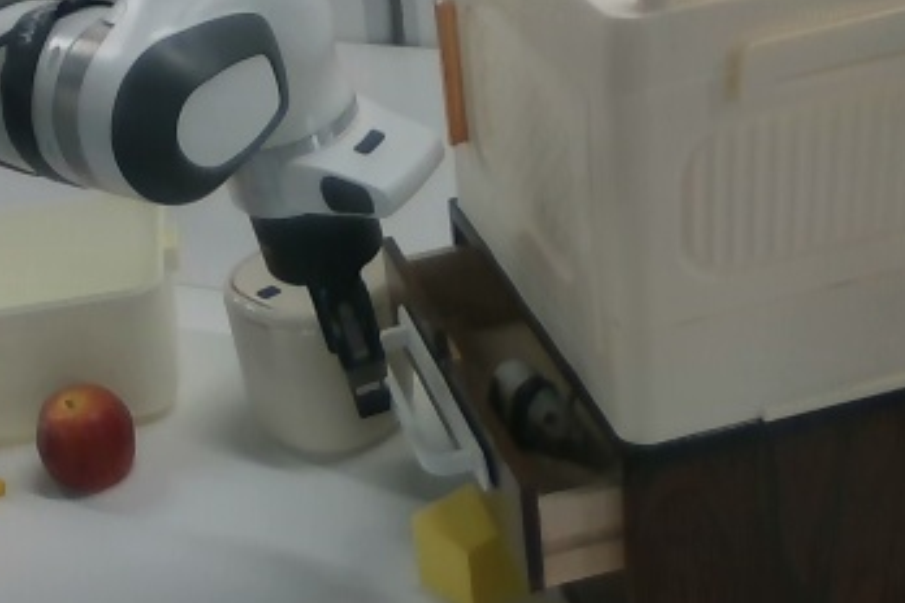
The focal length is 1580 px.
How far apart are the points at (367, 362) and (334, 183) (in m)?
0.126
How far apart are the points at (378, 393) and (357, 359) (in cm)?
8.2
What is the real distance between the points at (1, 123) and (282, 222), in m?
0.173
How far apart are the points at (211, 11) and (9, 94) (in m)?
0.116
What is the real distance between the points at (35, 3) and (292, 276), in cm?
21.4
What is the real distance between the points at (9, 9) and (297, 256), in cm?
21.2
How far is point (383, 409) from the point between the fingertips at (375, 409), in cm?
1.4
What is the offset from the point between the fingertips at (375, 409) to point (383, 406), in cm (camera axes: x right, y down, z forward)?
0.5, -0.2, -1.6
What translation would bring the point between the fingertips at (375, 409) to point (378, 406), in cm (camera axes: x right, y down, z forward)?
0.1, -0.2, -1.7
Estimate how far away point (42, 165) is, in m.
0.837
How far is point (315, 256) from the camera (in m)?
0.920
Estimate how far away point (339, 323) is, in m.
0.945
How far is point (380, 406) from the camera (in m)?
1.023
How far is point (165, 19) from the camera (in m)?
0.783
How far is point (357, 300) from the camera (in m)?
0.941
